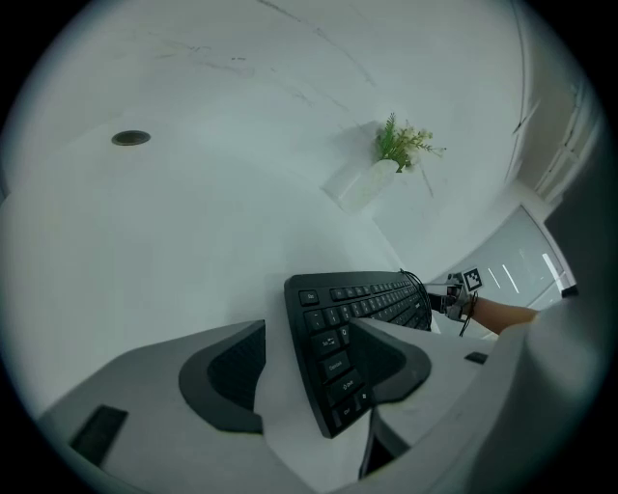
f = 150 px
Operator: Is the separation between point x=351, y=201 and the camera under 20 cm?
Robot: No.
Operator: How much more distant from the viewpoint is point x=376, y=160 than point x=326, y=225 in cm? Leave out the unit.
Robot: 7.9
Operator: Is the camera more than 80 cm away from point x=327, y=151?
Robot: No.
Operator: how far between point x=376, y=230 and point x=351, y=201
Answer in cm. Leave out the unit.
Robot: 25.6
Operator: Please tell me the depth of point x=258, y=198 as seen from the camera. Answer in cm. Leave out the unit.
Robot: 22.0
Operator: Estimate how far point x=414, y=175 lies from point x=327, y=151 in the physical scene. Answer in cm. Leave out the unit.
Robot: 42.0
